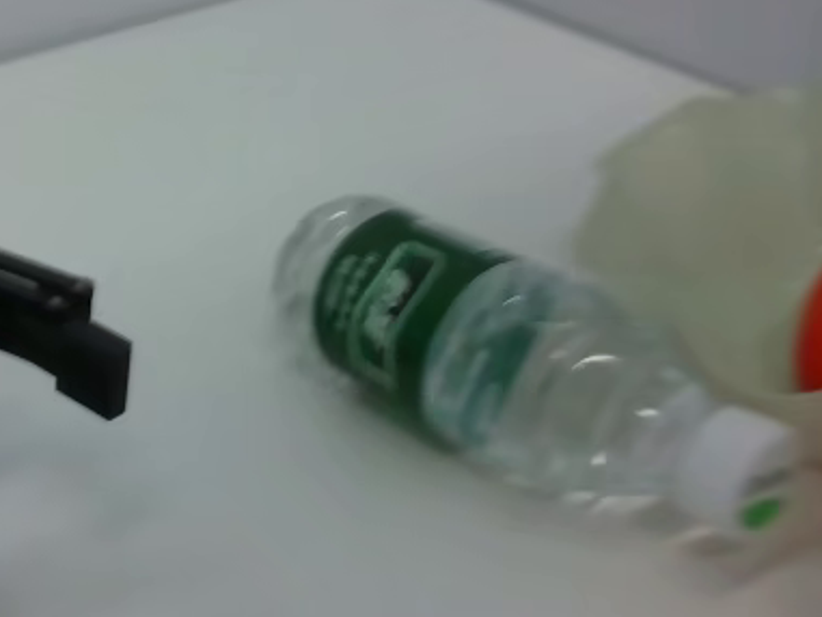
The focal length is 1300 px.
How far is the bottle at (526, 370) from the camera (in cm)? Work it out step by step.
Actual size ≈ 17.7 cm
Edge pixels: (301, 224), (766, 525)
Size in the image = √((766 - 301)² + (525 - 224)²) = 554 px
Depth = focal length · actual size / size in the image = 1300 · 17.7 / 554 = 41.5 cm
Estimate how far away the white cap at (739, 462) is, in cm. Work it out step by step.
Actual size ≈ 3.2 cm
Edge pixels: (717, 528), (756, 412)
Size in the image = √((756 - 717)² + (528 - 412)²) = 122 px
Depth = focal length · actual size / size in the image = 1300 · 3.2 / 122 = 34.1 cm
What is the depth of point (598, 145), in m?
0.597
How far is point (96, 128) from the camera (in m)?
0.699
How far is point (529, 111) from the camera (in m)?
0.640
